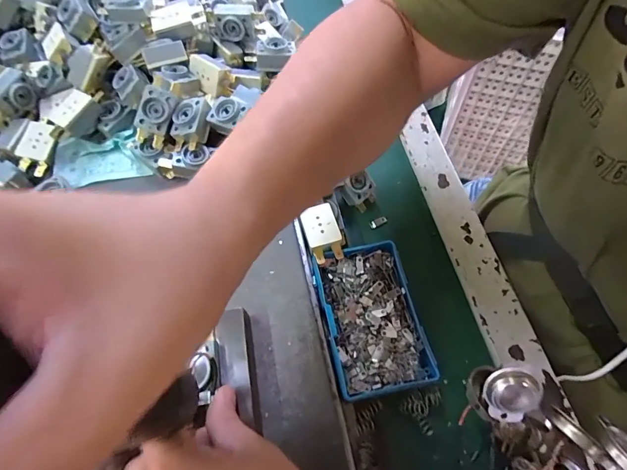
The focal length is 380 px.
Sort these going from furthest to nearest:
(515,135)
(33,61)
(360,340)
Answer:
(515,135)
(33,61)
(360,340)

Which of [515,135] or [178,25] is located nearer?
[178,25]

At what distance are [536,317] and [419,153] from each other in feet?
0.606

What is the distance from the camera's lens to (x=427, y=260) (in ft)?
1.106

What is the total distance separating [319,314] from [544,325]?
18.4 centimetres

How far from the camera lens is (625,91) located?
0.636ft

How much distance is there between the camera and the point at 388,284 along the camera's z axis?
0.313m

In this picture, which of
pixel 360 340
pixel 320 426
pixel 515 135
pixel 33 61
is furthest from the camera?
pixel 515 135

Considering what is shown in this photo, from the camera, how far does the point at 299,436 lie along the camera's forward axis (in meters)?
0.253

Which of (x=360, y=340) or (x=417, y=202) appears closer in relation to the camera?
(x=360, y=340)

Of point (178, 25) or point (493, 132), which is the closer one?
point (178, 25)

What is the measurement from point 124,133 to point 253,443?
31.2 centimetres

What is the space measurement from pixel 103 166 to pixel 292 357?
10.01 inches

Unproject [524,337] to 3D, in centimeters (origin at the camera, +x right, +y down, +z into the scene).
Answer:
(16.6, 8.1, 30.1)

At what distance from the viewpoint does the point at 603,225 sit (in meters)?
0.253

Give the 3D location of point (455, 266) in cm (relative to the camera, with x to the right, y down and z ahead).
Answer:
(12.4, 2.8, 33.3)

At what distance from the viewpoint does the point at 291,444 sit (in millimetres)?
251

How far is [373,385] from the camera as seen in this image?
0.909 ft

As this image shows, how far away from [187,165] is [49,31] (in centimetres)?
19.5

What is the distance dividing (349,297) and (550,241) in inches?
7.14

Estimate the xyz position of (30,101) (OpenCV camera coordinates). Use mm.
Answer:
(-267, -126, 359)

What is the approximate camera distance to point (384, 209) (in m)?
0.364

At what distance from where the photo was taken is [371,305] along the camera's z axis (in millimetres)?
311
